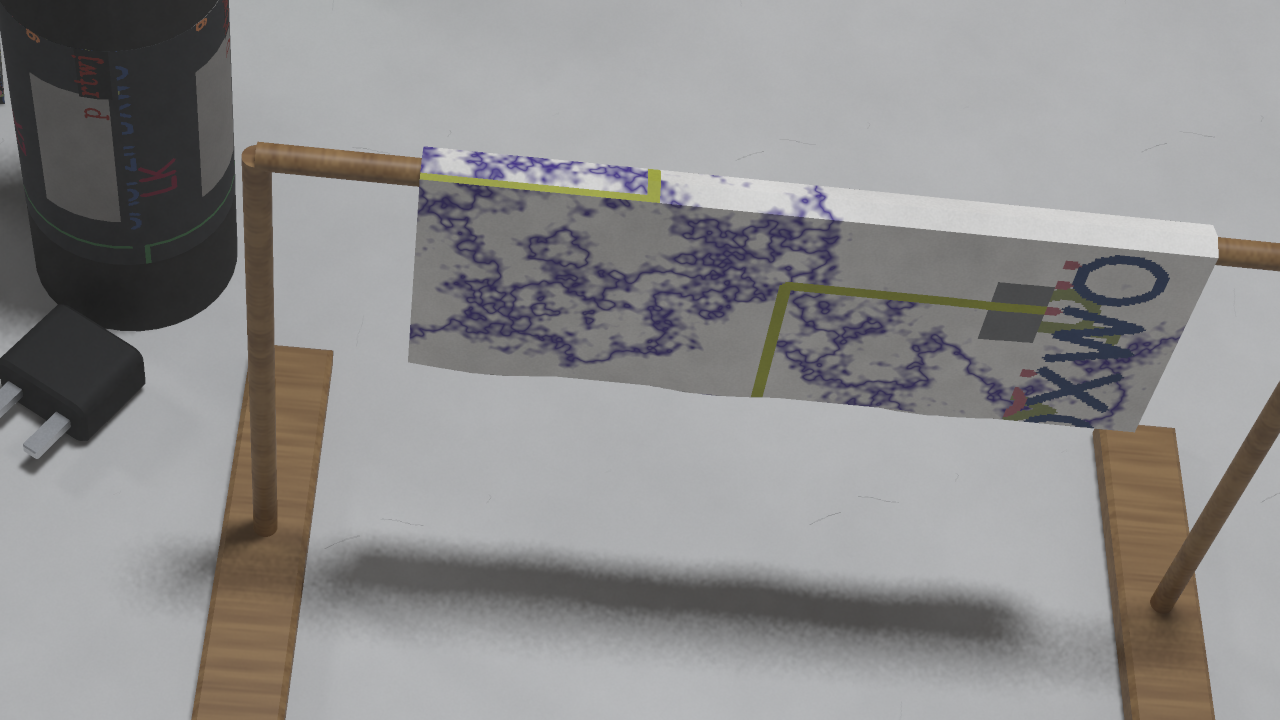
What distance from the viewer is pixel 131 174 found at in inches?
30.60

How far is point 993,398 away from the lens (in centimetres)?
70.2

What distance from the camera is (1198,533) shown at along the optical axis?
0.774 metres

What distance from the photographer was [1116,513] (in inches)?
32.98

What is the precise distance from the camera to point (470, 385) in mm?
852

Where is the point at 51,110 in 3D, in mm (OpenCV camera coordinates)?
(-196, -83, 756)

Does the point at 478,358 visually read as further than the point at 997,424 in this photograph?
No

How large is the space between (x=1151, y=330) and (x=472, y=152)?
0.684ft

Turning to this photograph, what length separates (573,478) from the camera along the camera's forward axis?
83.3 cm

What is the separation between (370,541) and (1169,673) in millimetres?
286

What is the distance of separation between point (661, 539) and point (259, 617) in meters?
0.148

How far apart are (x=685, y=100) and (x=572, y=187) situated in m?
0.324

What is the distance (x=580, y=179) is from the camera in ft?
2.088

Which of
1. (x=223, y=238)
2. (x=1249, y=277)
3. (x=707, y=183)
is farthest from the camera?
(x=1249, y=277)

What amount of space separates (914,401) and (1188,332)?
0.246 meters

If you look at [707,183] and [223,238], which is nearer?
[707,183]

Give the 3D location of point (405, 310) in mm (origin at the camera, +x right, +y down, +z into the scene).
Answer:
(-90, -19, 869)

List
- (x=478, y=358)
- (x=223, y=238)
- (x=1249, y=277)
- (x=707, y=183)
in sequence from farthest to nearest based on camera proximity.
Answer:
(x=1249, y=277) > (x=223, y=238) > (x=478, y=358) > (x=707, y=183)

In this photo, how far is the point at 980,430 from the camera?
868 millimetres

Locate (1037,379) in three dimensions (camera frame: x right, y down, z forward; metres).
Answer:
(0.122, 0.006, 0.694)

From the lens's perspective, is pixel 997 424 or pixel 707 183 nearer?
pixel 707 183

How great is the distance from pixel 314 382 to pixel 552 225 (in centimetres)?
21.2

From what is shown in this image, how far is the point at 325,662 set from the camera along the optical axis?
2.546 ft
